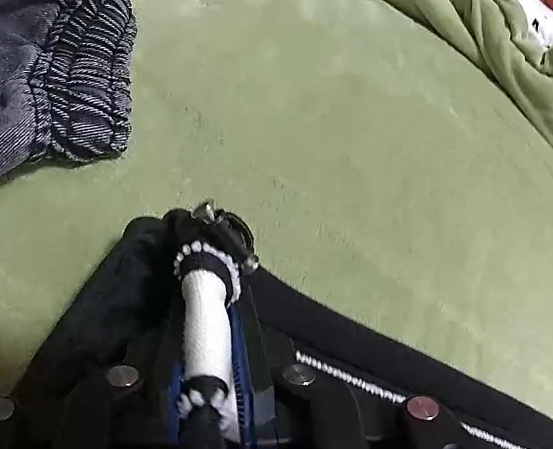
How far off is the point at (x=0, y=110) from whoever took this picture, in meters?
Roughly 0.118 meters.
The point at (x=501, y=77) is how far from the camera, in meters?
Roughly 0.532 meters.
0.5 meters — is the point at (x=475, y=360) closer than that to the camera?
Yes.
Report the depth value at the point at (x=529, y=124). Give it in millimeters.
Roughly 522 millimeters.
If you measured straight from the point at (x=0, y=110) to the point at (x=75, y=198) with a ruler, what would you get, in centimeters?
Roughly 4.5 centimeters.
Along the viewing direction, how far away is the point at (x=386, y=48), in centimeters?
Roughly 38.6 centimeters.
